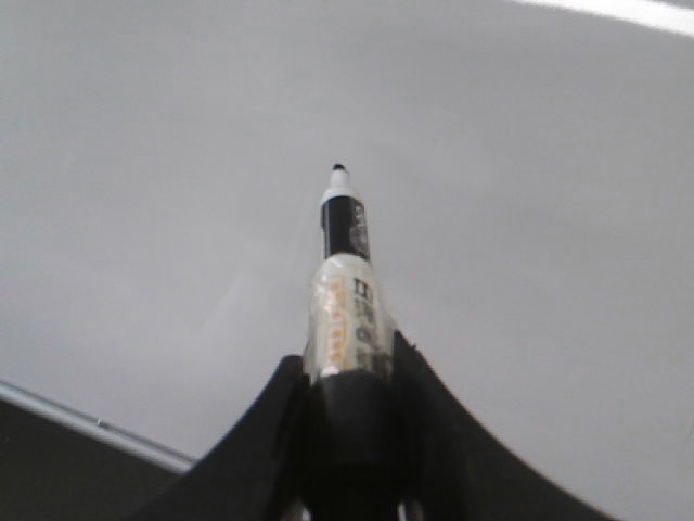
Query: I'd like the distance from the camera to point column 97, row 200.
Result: I'd say 33.8 centimetres.
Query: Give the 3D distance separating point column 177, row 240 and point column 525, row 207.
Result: Best guess: 20.1 centimetres.
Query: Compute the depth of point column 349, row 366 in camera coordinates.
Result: 10.2 centimetres from the camera.
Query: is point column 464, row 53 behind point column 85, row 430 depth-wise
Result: no
